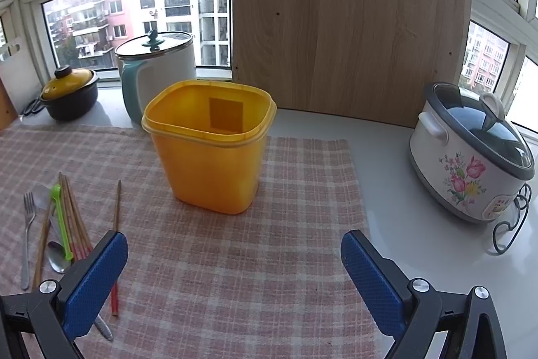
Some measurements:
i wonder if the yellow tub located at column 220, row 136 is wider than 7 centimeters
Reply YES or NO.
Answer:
YES
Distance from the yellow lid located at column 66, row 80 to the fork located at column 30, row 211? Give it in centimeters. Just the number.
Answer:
33.0
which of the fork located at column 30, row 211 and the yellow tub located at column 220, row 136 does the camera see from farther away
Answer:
fork
